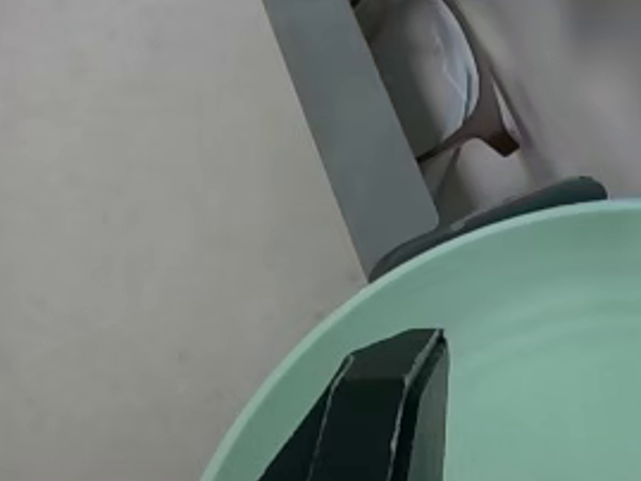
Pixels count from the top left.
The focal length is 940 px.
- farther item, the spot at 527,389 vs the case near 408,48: case near 408,48
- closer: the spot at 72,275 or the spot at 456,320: spot at 456,320
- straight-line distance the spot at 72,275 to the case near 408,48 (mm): 95
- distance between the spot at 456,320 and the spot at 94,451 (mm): 75
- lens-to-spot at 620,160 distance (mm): 212
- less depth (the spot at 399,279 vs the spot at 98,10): spot at 399,279
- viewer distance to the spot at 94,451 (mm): 190
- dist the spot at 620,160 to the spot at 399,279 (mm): 73
